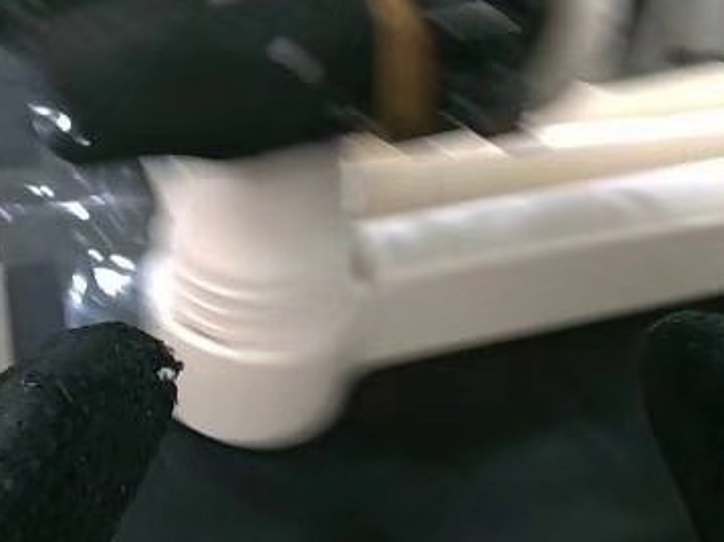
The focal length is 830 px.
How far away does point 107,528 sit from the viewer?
8.0 centimetres

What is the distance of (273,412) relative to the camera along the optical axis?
24.3cm

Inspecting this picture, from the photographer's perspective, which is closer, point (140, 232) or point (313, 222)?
point (313, 222)

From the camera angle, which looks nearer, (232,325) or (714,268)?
(232,325)

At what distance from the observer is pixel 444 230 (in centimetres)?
28.1

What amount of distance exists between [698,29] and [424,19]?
8.6cm

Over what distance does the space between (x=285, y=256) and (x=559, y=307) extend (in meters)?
0.126

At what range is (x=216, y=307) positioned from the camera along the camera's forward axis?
0.222 m

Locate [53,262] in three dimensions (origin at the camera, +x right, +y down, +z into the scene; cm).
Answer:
(-11.4, -0.3, 30.0)

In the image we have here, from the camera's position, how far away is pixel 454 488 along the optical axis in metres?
0.256

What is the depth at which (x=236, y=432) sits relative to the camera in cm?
24.5

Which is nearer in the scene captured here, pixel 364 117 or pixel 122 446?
pixel 122 446

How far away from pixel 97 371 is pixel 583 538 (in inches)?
8.10

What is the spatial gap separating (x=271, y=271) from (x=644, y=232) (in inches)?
6.15

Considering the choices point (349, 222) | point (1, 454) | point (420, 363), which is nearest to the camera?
point (1, 454)

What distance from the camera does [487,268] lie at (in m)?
0.274

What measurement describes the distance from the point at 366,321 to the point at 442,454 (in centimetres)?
5.0

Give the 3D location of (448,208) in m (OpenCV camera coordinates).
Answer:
(0.031, -0.022, 0.298)

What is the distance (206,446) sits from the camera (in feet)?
0.818

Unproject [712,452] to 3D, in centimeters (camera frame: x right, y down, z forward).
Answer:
(3.6, 1.9, 8.5)

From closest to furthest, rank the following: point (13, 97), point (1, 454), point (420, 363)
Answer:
1. point (1, 454)
2. point (420, 363)
3. point (13, 97)

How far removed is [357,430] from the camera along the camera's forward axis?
0.266 metres
